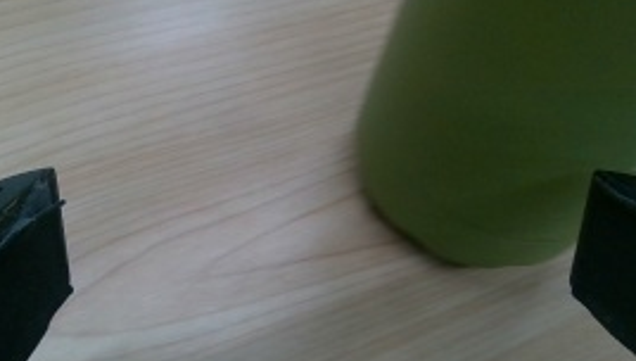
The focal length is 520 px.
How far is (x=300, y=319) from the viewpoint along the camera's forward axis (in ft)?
0.459

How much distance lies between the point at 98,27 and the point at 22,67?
3.0 cm

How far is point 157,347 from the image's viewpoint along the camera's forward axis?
129 millimetres

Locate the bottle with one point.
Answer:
[582,60]

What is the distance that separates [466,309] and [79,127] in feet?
0.423

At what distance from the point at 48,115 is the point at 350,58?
106 mm

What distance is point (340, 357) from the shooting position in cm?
13.7

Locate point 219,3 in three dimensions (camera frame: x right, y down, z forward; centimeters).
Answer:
(-3.8, -6.8, 19.4)

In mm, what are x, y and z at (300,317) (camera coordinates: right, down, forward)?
(-5, 37, 140)

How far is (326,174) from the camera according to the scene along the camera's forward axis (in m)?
0.164

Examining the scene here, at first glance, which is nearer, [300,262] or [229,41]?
[300,262]

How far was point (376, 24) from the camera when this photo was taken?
0.202 metres

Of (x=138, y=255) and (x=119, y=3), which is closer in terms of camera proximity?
(x=138, y=255)

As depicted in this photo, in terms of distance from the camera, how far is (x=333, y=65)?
188 millimetres

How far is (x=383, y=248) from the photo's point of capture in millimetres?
155

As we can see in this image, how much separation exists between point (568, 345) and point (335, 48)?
0.397 ft

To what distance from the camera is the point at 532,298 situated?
157 mm
